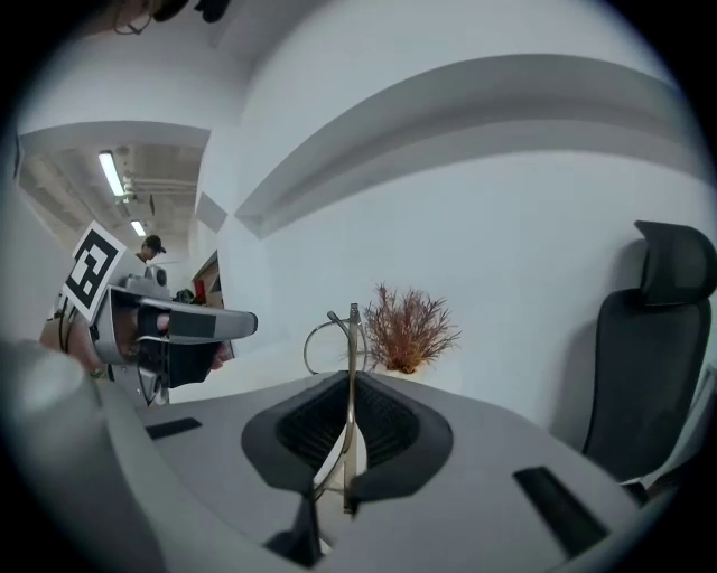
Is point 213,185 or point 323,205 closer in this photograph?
point 323,205

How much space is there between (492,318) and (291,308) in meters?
0.79

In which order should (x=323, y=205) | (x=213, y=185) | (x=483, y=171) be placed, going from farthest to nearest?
1. (x=213, y=185)
2. (x=323, y=205)
3. (x=483, y=171)

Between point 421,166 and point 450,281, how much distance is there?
12.24 inches

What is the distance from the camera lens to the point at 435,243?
0.39 m

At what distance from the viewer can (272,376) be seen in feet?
1.62

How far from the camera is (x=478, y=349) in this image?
14.21 inches

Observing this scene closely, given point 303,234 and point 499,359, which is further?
point 303,234

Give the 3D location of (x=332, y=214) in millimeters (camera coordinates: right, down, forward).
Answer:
(-92, -259, 569)

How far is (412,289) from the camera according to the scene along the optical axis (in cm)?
44.5

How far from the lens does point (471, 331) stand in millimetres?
369

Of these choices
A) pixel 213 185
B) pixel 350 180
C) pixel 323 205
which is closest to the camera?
pixel 350 180

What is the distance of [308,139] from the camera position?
0.39 metres

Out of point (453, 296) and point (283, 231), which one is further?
point (283, 231)

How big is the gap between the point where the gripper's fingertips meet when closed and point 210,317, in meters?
0.12

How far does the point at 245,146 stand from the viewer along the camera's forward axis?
648mm

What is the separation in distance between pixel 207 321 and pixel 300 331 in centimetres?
72.0

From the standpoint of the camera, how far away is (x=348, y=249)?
1.801 feet

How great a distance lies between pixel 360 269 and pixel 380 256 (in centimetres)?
8.2

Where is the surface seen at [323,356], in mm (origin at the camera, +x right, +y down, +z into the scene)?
(-137, 272, 630)

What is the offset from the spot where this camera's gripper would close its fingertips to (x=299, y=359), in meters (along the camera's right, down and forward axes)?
(-0.220, 0.230, 0.503)

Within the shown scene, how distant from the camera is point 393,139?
15.69 inches

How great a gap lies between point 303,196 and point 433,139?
529 millimetres

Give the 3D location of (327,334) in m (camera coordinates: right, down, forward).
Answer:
(-0.124, 0.191, 0.670)

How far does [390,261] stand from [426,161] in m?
0.29

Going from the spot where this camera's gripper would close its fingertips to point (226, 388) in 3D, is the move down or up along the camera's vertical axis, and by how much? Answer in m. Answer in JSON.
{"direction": "down", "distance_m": 0.266}

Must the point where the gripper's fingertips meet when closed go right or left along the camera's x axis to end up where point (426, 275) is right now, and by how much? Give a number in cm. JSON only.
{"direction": "right", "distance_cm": 18.3}
